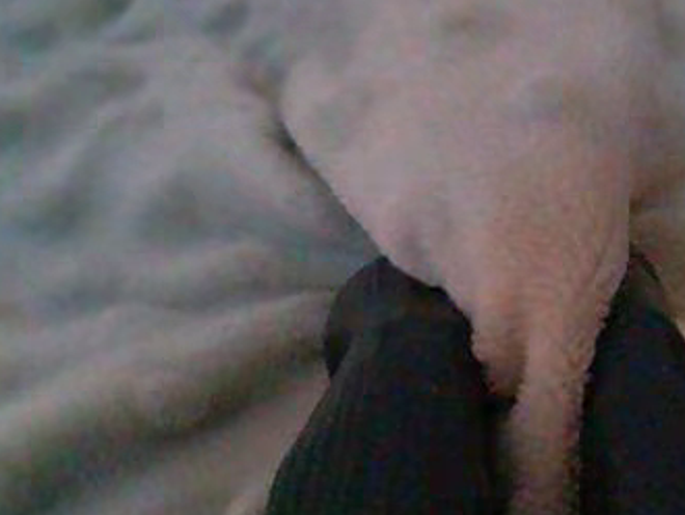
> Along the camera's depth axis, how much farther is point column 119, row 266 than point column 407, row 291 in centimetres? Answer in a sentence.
Depth difference is 3.6 centimetres.
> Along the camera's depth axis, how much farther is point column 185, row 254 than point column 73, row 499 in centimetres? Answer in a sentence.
Depth difference is 2.2 centimetres.
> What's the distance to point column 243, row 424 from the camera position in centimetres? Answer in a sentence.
It's about 9.6 centimetres away.
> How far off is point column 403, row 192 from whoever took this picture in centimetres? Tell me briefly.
Roughly 8.2 centimetres from the viewpoint.
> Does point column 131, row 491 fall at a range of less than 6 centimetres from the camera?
No.
